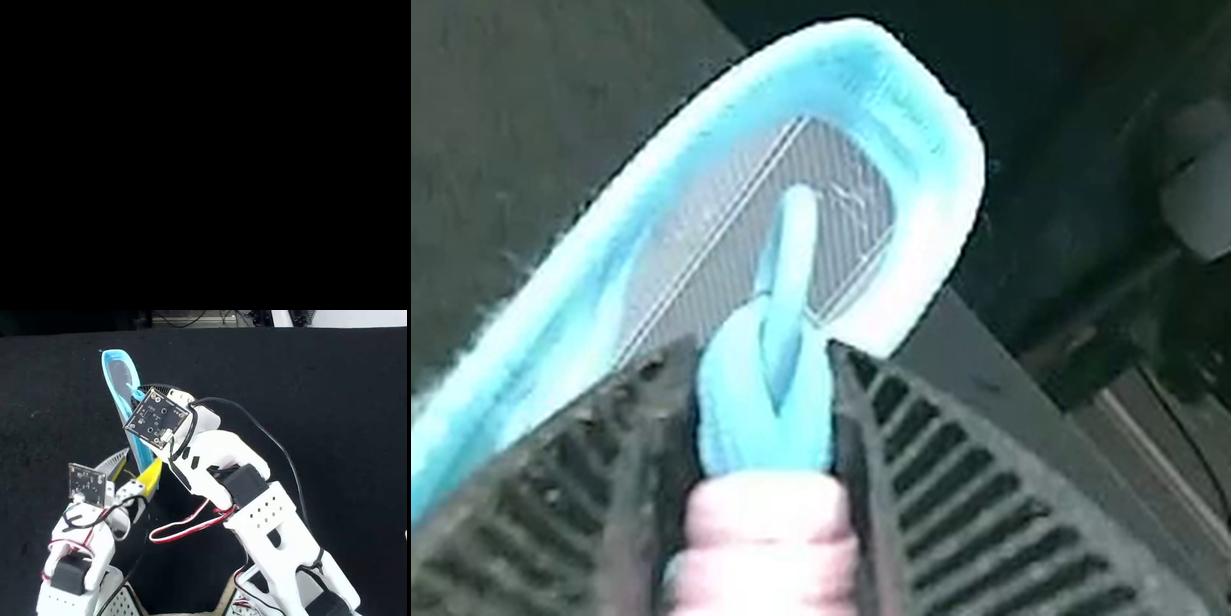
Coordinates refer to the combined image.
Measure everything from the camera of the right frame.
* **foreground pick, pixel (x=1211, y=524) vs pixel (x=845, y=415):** Pixel (x=845, y=415)
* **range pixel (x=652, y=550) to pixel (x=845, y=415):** 22 mm
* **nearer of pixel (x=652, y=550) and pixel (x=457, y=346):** Pixel (x=652, y=550)
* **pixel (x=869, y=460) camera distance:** 117 mm
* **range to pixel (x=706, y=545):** 117 mm
